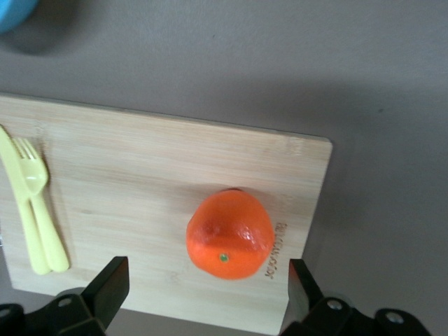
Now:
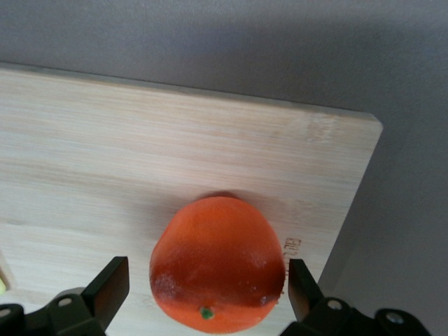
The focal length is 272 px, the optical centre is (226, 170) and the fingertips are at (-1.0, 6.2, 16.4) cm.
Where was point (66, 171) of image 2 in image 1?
[130, 174]
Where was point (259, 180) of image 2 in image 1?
[257, 180]
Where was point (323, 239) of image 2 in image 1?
[302, 223]
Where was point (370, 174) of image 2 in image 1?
[330, 176]
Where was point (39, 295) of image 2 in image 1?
[91, 273]
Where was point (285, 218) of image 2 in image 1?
[275, 207]
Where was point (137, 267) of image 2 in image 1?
[169, 247]
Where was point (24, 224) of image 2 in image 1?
[93, 213]
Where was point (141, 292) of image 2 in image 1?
[170, 270]
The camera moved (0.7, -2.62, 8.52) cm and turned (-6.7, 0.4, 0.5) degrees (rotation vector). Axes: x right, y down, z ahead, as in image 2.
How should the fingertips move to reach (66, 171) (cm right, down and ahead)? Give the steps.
In image 1: (130, 174)
Lens distortion: small
Without the rotation = (130, 174) rotated by (6.7, -0.4, -0.5) degrees = (127, 143)
Parallax in x = 127 - 66 = 61 px
Pixels from centre = 127 - 226 = -99 px
Depth = (focal length × move right - pixels from centre × move ahead) / parallax = (272 × 0.7 - (-99) × 8.52) / 61 = (190.4 - (-843.48)) / 61 = 1033.88 / 61 = 16.9 cm
Right of the camera = (x - centre x) × depth / focal length = (66 - 226) × 16.9 / 272 = -9.9 cm
Down from the camera = (y - centre y) × depth / focal length = (171 - 170) × 16.9 / 272 = 0.1 cm
From the fingertips = (right, down, depth) - fingertips = (-9.9, 0.1, 16.9) - (-1.0, 6.2, 16.4) = (-8.9, -6.1, 0.5) cm
If I closed now, would that point be between the fingertips? no
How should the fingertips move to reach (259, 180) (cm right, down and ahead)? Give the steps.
In image 1: (257, 180)
Lens distortion: small
Without the rotation = (257, 180) rotated by (6.7, -0.4, -0.5) degrees = (255, 148)
Parallax in y = 148 - 180 = -32 px
Pixels from centre = 148 - 170 = -22 px
Depth = (focal length × move down - pixels from centre × move ahead) / parallax = (272 × (-2.62) - (-22) × 8.52) / (-32) = (-712.64 - (-187.44)) / (-32) = -525.2 / (-32) = 16.4 cm
Right of the camera = (x - centre x) × depth / focal length = (259 - 226) × 16.4 / 272 = 2.0 cm
Down from the camera = (y - centre y) × depth / focal length = (180 - 170) × 16.4 / 272 = 0.6 cm
From the fingertips = (right, down, depth) - fingertips = (2.0, 0.6, 16.4) - (-1.0, 6.2, 16.4) = (3.0, -5.6, 0.0) cm
If I closed now, would that point be between the fingertips? no
